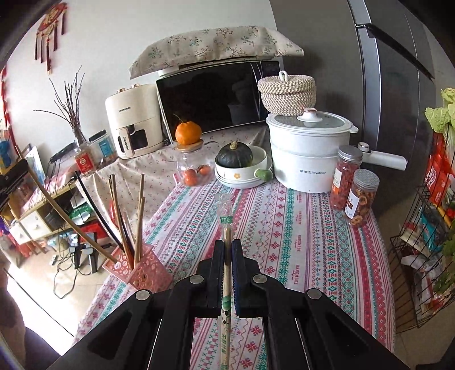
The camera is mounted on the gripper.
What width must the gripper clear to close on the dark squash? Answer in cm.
9.9

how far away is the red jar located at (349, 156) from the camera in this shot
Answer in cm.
28.4

